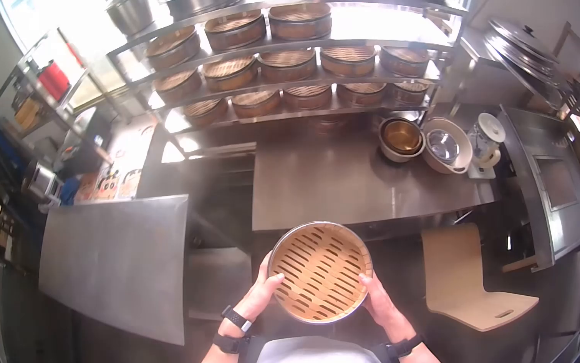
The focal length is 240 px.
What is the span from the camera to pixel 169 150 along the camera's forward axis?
1132 millimetres

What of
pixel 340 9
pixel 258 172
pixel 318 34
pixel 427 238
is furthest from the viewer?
pixel 258 172

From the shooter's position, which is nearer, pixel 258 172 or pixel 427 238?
pixel 427 238

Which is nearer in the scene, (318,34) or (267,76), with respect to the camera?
(318,34)

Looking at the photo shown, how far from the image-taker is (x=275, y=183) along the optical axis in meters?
1.487

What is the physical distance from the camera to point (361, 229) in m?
1.125

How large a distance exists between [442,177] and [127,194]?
150.1cm

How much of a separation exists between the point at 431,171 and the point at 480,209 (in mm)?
695

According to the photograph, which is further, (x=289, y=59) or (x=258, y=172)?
(x=258, y=172)

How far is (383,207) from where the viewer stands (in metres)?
2.090

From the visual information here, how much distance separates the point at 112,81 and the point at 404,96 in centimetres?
152.5

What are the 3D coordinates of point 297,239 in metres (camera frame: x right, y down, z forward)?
(0.015, 0.124, 0.498)

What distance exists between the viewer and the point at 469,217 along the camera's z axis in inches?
49.30

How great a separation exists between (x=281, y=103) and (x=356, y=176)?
89.4 centimetres

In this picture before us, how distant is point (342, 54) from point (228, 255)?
1545 mm

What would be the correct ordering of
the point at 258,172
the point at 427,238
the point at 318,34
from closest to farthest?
the point at 318,34, the point at 427,238, the point at 258,172

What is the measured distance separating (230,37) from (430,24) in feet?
2.664

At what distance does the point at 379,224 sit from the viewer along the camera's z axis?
1.149m

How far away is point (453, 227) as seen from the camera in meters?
1.025

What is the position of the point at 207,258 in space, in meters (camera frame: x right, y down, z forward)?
(-0.609, 0.575, 1.620)

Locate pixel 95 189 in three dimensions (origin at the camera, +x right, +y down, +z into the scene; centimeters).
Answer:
(-112.4, 5.8, 102.1)

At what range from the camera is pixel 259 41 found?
25.76 inches

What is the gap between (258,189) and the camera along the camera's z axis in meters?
1.464
